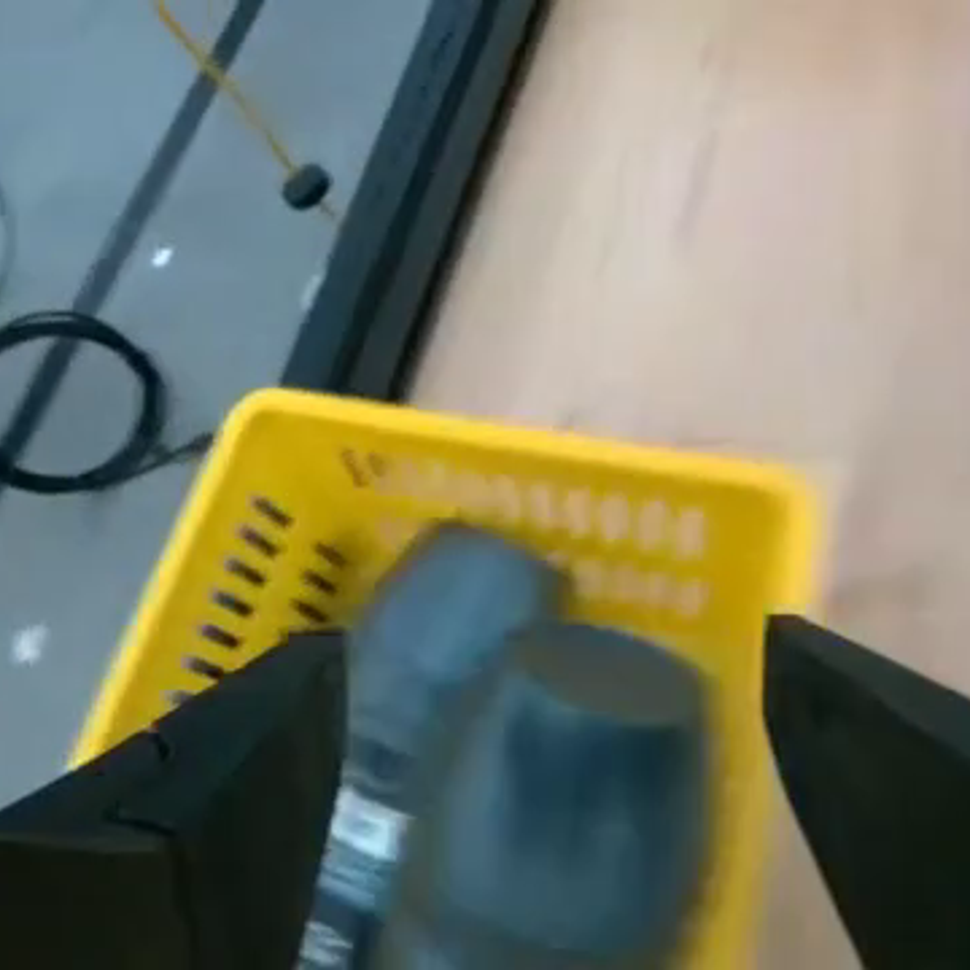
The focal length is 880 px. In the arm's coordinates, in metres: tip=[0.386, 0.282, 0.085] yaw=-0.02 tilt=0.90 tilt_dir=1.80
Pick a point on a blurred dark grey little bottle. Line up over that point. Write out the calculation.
Blurred dark grey little bottle: at (515, 728)
Where the gripper would land: (572, 683)
Offset right in the image ≈ -0.009 m
Offset up in the image ≈ -0.006 m
Image right, in the arm's axes = (cos(yaw), sin(yaw)) = (cos(-0.02), sin(-0.02)) = (1.000, -0.020)
Image up, in the arm's axes = (-sin(yaw), cos(yaw)) = (0.020, 1.000)
Move = offset right · image right + offset up · image up = -0.009 · (1.000, -0.020) + (-0.006) · (0.020, 1.000) = (-0.009, -0.006) m
Target = tip + move = (0.386, 0.282) + (-0.009, -0.006) = (0.377, 0.276) m
Length of the move = √((-0.009)² + (-0.006)²) = 0.011 m
Lined up already (within 0.02 m)? 0.011 < 0.02, so yes
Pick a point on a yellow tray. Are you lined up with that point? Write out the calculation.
Yellow tray: at (273, 486)
Where the gripper would land: (572, 683)
Offset right in the image ≈ -0.061 m
Offset up in the image ≈ 0.050 m
Image right, in the arm's axes = (cos(yaw), sin(yaw)) = (cos(-0.02), sin(-0.02)) = (1.000, -0.020)
Image up, in the arm's axes = (-sin(yaw), cos(yaw)) = (0.020, 1.000)
Move = offset right · image right + offset up · image up = -0.061 · (1.000, -0.020) + 0.050 · (0.020, 1.000) = (-0.060, 0.051) m
Target = tip + move = (0.386, 0.282) + (-0.060, 0.051) = (0.326, 0.333) m
Length of the move = √((-0.060)² + 0.051²) = 0.079 m
Lined up (within 0.02 m)? 0.079 ≥ 0.02, so no
